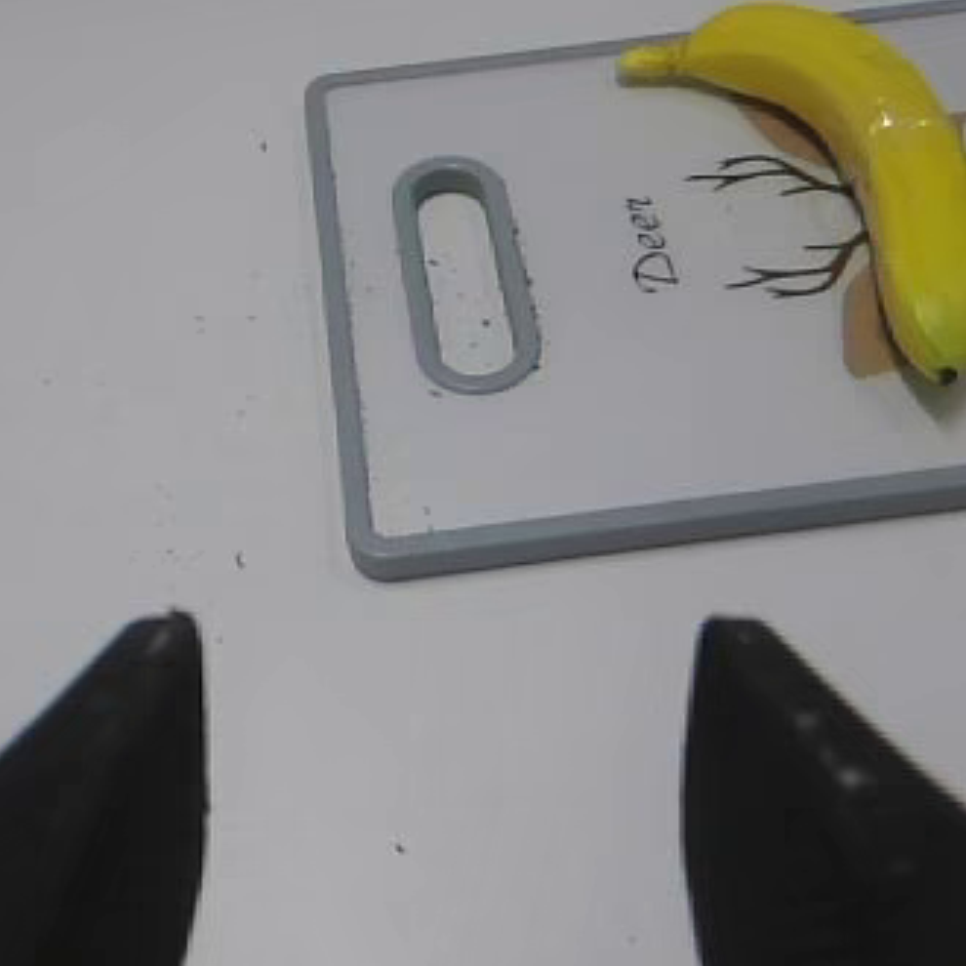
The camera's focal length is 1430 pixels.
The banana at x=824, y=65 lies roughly 426 millimeters from the fingertips.
